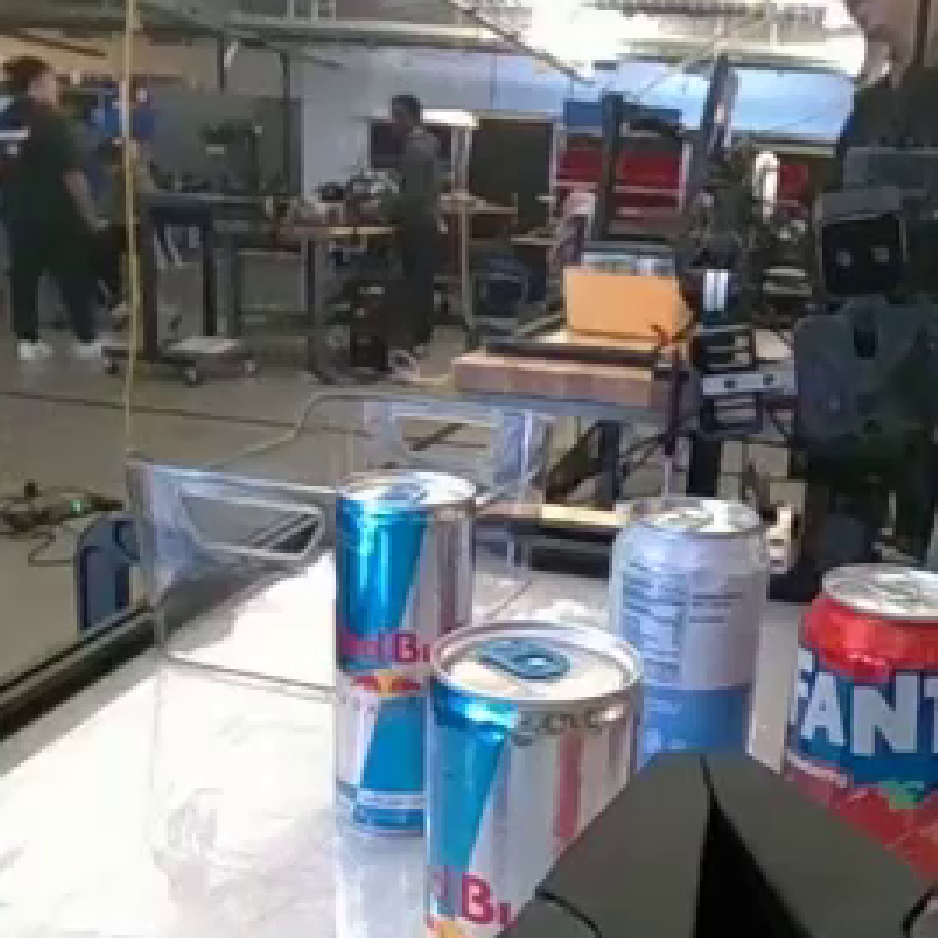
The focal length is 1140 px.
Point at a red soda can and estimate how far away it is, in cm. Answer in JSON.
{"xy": [894, 652], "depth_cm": 36.8}
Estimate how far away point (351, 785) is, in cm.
44.6
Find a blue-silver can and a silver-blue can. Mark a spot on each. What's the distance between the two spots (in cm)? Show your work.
Blue-silver can: pixel (404, 509), depth: about 42.3 cm
Silver-blue can: pixel (537, 680), depth: about 27.2 cm
Gap in the image plane: about 8.0 cm
Depth gap = 42.3 - 27.2 = 15.1 cm
Straight-line distance = sqrt(gap in the image plane^2 + depth gap^2) = sqrt(8.0^2 + 15.1^2) = 17.1 cm
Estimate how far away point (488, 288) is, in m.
4.442
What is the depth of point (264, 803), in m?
0.448
